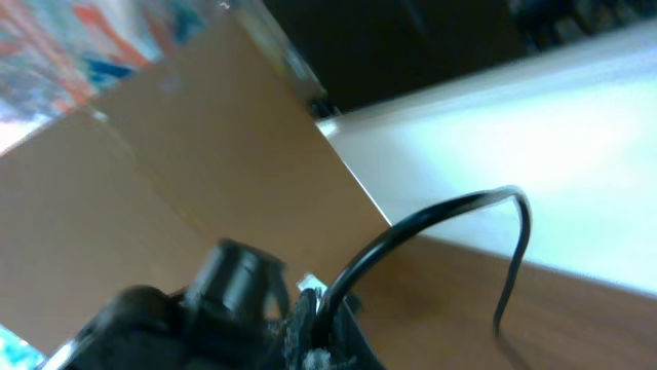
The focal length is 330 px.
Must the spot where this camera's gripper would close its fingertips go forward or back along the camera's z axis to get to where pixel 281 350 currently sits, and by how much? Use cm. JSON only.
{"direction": "back", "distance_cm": 3.3}

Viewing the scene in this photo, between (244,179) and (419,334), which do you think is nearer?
(419,334)

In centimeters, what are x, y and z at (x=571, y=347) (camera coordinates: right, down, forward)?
(36.9, 24.6, 49.5)

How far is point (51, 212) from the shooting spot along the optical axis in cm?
70.0

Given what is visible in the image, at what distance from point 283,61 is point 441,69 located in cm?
53.6

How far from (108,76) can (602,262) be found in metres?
2.259

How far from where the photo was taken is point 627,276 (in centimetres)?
51.1

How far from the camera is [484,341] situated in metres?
0.581

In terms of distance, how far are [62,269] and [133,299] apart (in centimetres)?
60.1

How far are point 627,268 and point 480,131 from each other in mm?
300

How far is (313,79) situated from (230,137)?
294 millimetres

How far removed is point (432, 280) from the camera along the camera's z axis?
0.769 meters

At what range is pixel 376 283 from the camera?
880mm

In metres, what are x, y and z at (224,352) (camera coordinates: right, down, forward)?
(-0.086, 0.142, 0.280)

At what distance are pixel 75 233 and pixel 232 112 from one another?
1.441 feet

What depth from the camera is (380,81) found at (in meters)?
1.026

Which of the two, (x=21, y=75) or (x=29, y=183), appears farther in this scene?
(x=21, y=75)

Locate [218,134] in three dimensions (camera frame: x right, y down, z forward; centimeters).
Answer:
(-26.6, -12.3, 82.4)

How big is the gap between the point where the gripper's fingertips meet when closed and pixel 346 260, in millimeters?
919

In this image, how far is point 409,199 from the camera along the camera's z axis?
2.803ft

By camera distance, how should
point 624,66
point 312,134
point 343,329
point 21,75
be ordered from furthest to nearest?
point 21,75, point 312,134, point 624,66, point 343,329

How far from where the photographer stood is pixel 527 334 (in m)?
0.548

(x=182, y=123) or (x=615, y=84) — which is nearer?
(x=615, y=84)

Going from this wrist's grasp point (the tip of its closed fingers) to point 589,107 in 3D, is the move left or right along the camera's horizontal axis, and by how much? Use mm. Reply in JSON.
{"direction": "right", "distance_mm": 316}

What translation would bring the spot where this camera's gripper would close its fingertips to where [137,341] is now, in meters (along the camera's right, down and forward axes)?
(-0.138, 0.081, 0.148)

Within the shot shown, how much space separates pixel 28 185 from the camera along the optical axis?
2.244 ft

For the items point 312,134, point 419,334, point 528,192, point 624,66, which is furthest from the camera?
point 312,134
